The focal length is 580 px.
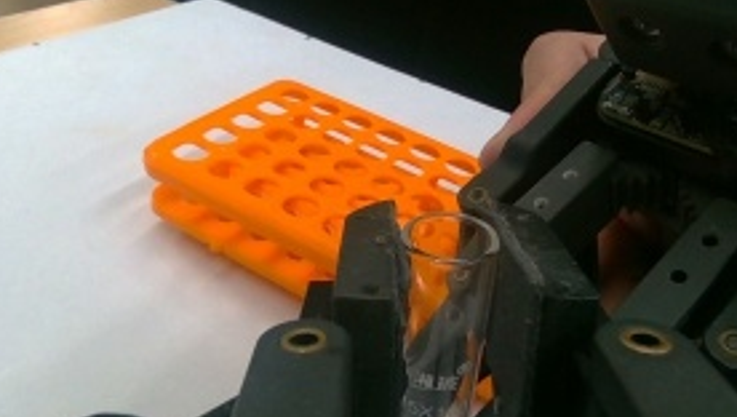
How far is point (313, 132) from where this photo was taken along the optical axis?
0.328 metres

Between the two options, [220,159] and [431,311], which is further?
[220,159]

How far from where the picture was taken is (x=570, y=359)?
0.255 ft

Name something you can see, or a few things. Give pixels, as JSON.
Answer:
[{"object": "clear glass test tube", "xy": [444, 324]}]

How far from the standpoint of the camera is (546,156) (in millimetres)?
141

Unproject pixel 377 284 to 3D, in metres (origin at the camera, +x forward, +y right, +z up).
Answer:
(0.081, 0.001, -0.011)

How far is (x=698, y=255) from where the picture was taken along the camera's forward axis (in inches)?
4.28

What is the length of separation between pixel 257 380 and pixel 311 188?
0.723 ft

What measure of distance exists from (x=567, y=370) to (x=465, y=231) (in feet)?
0.102

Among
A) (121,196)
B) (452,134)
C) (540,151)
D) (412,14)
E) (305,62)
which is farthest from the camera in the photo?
(412,14)

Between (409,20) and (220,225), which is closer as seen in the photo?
(220,225)

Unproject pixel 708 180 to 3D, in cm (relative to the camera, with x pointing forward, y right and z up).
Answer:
(12.2, 7.2, 0.6)

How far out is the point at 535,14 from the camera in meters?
1.034

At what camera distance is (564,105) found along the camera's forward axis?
0.143m

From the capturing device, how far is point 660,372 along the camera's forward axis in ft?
0.211

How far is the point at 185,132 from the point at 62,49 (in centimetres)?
23.0

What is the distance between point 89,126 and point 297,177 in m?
0.173

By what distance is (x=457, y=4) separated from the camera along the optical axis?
1.111 meters
